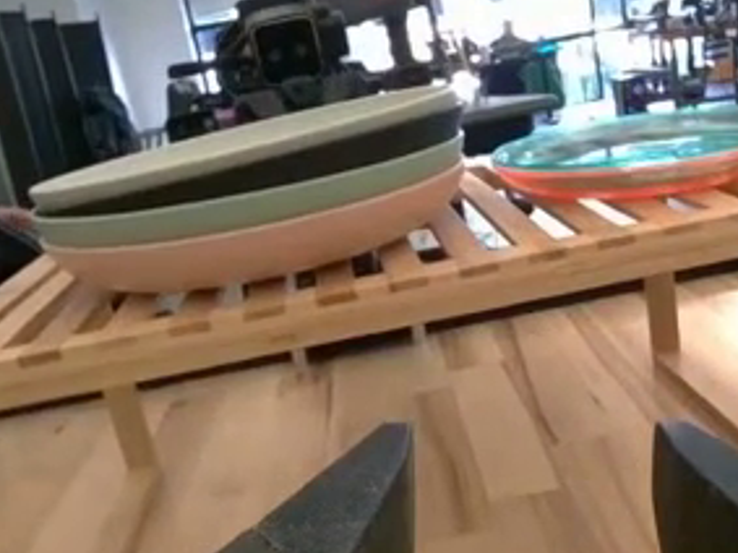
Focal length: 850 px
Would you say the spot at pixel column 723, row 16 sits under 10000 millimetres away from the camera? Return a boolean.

true

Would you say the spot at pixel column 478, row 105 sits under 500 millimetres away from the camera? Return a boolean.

false

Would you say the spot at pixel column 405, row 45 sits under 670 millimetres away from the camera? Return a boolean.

false

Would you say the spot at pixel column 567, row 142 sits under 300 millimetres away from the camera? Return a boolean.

false

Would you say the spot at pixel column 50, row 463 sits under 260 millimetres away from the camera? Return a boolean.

false

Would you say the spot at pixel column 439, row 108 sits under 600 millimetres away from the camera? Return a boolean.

true

